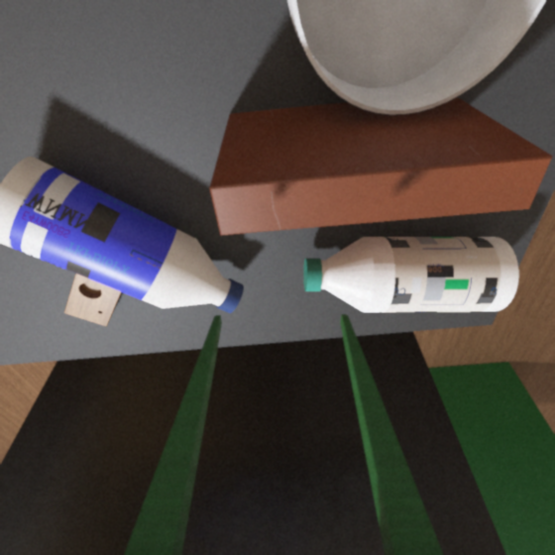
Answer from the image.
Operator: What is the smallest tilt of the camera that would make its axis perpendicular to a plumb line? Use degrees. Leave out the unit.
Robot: 49
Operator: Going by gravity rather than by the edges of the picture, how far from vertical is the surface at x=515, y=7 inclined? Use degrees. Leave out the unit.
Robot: 0
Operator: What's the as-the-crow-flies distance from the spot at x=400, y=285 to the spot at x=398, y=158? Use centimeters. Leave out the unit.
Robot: 13.6
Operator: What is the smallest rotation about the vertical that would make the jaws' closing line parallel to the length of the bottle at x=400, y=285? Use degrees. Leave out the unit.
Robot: 1
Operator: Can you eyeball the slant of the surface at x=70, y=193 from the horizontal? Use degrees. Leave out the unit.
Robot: 78
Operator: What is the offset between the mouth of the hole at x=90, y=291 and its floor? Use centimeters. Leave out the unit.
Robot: 0.8
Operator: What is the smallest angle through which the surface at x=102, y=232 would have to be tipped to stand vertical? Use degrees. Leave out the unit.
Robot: 42
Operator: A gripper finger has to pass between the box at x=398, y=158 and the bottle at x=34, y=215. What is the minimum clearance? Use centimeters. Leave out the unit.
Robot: 7.6
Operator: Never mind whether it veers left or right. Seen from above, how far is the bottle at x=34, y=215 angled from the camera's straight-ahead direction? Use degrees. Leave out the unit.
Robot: 54
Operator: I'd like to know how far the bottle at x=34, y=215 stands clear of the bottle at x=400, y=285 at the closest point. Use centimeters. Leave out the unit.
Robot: 5.6
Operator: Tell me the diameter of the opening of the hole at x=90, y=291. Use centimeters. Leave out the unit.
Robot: 2.1
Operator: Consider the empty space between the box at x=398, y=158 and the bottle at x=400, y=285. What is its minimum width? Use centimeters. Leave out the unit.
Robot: 7.6
